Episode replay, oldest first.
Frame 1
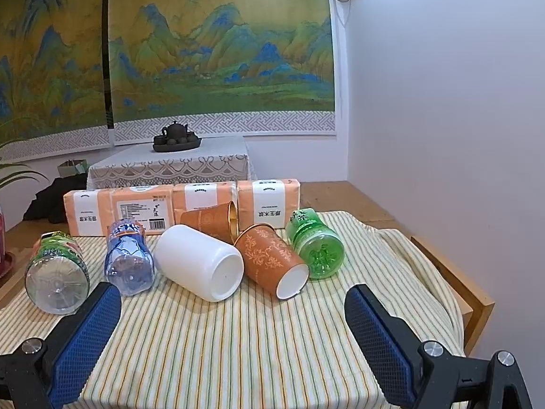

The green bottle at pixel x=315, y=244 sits 0.36 metres from the camera.
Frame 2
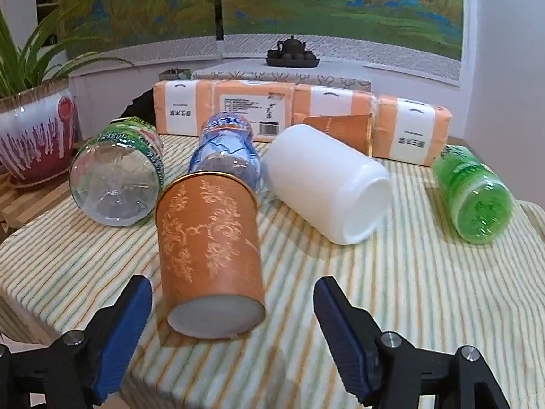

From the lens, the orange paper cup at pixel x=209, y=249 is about 0.14 metres away.
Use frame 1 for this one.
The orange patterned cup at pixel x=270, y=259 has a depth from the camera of 0.33 metres.
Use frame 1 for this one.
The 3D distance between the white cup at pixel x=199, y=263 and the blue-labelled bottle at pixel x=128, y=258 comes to 0.09 metres.
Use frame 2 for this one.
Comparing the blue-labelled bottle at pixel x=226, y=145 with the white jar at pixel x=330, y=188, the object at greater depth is the blue-labelled bottle.
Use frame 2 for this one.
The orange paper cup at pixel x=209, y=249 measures 0.06 metres across.
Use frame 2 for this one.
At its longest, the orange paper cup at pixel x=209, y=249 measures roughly 0.10 metres.
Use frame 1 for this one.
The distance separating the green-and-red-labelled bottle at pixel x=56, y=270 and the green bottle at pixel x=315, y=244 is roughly 0.32 metres.
